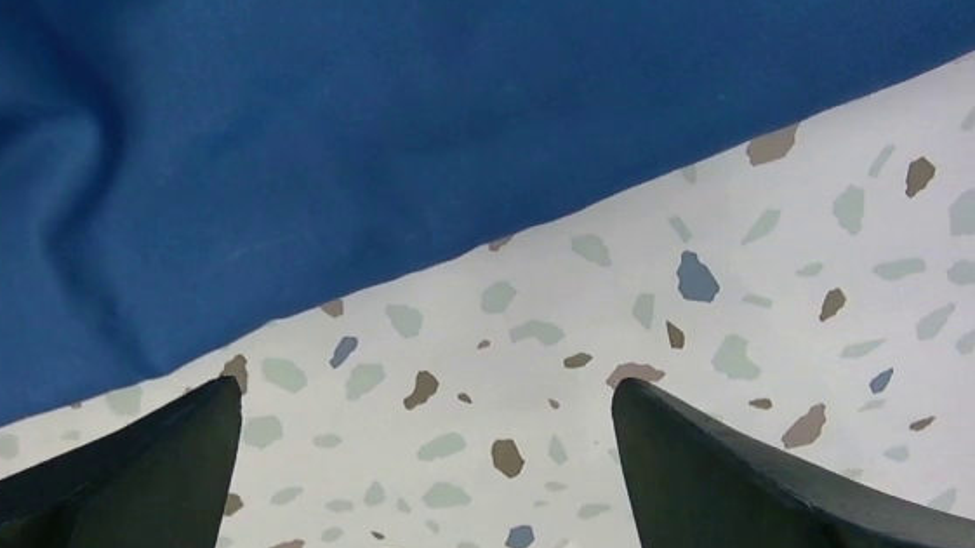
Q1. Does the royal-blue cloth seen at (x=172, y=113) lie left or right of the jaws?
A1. left

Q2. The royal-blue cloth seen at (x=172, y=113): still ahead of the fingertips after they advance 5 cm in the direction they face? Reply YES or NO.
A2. YES

